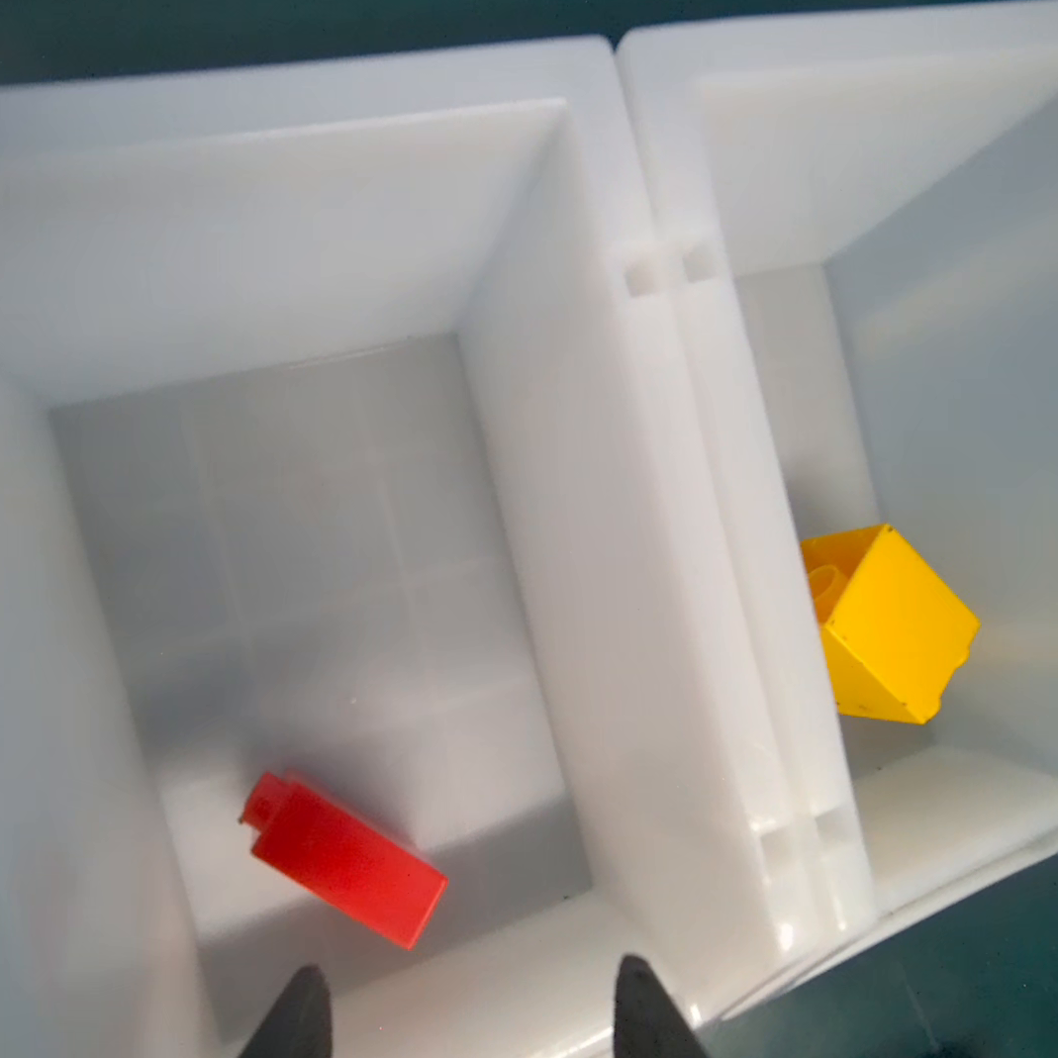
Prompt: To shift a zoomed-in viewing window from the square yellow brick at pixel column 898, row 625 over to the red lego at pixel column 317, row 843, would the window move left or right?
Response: Left

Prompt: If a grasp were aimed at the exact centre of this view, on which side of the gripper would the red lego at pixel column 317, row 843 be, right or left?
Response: Left

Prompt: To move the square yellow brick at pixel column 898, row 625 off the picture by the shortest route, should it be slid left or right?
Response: Right

